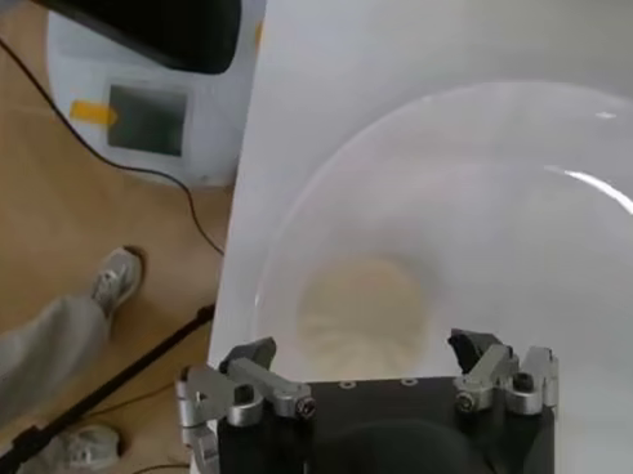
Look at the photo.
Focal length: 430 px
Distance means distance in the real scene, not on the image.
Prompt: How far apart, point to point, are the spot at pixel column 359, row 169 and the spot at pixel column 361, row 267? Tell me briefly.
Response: 6 cm

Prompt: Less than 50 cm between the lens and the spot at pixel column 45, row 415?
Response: No

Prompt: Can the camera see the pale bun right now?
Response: Yes

